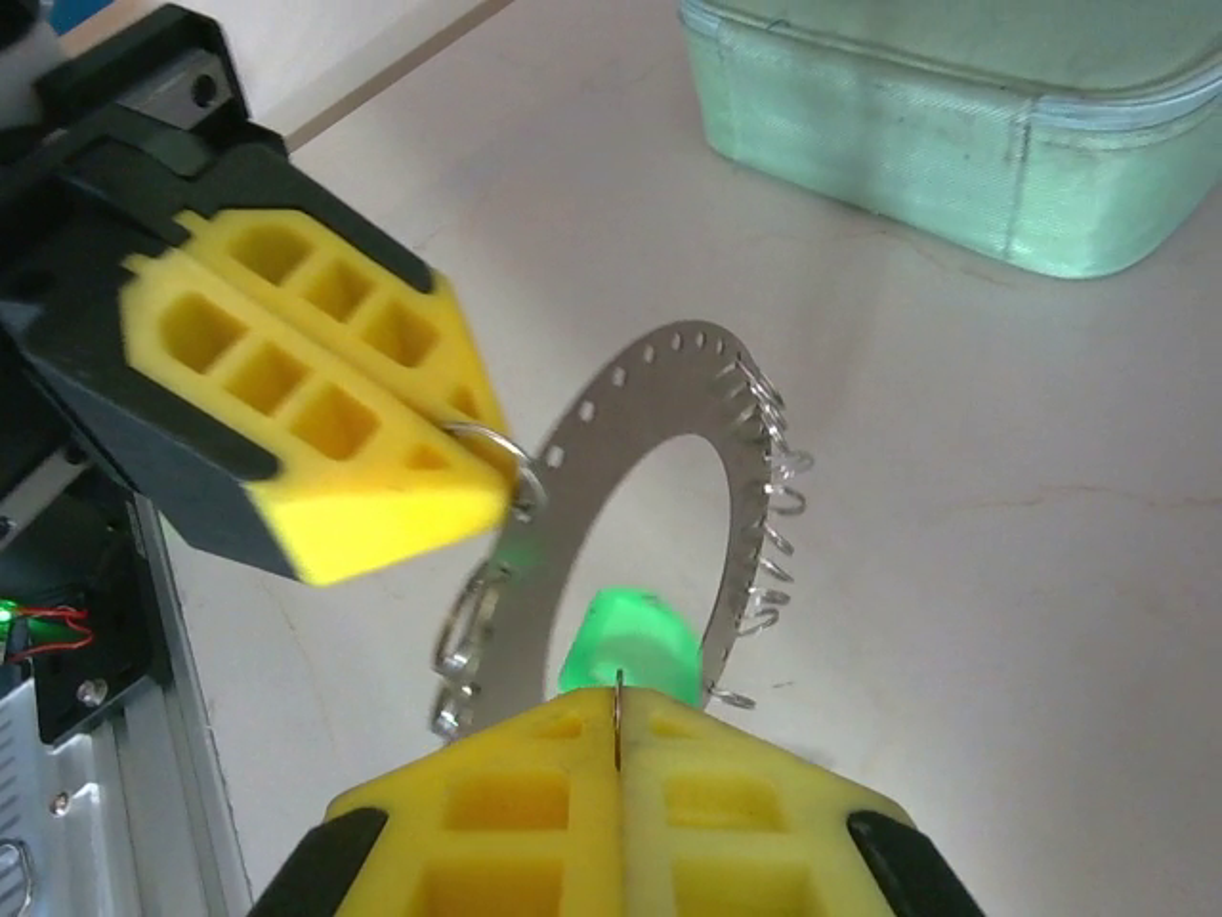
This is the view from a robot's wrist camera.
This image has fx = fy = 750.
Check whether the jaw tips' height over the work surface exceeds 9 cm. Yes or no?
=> yes
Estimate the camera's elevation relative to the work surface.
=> approximately 29.6 cm
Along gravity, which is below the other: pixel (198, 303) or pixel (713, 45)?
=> pixel (713, 45)
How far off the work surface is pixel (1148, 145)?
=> approximately 7.0 cm
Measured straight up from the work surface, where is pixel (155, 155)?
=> approximately 24.3 cm
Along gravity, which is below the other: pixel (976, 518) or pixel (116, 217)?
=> pixel (976, 518)
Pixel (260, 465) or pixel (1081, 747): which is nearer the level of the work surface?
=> pixel (1081, 747)
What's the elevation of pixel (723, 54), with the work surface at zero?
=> approximately 7.2 cm
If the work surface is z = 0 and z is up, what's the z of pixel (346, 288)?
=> approximately 21.8 cm
